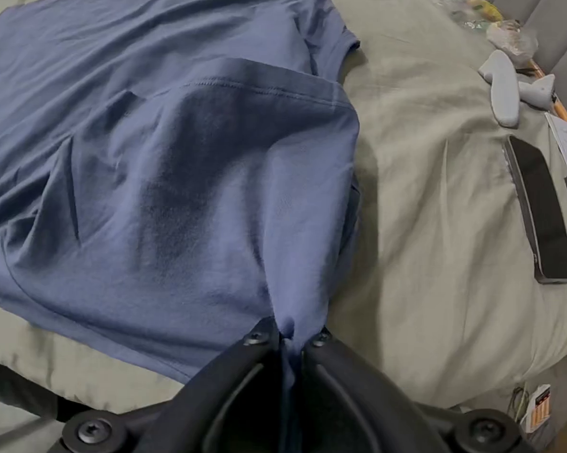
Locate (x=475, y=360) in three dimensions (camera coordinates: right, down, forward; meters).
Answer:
(0.128, 0.094, 0.139)

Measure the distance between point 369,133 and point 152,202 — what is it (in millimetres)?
161

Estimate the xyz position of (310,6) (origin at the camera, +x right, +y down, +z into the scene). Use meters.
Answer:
(0.030, -0.259, 0.249)

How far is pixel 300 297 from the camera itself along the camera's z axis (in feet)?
0.358

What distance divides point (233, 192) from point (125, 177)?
0.071m

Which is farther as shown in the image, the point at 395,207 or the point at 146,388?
the point at 395,207

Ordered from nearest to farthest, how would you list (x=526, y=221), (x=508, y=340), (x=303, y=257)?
(x=303, y=257)
(x=508, y=340)
(x=526, y=221)

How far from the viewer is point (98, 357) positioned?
121 mm

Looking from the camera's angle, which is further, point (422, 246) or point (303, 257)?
point (422, 246)

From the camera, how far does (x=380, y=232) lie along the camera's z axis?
16.6cm

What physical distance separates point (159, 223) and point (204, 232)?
2.5cm

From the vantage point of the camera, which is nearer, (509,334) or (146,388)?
(146,388)

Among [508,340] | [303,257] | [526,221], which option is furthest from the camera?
[526,221]

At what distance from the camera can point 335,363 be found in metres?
0.076

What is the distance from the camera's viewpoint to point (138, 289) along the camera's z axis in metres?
0.130

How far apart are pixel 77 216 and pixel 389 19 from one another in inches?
16.64

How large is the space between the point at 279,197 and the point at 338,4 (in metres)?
0.328

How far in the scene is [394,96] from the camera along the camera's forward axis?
0.715ft

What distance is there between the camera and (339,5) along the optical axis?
10.98 inches

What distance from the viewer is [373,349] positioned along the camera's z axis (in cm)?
14.0

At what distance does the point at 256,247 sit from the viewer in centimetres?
13.9

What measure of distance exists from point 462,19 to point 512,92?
27.3 cm

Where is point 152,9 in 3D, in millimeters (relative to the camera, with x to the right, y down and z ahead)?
(-162, -257, 231)
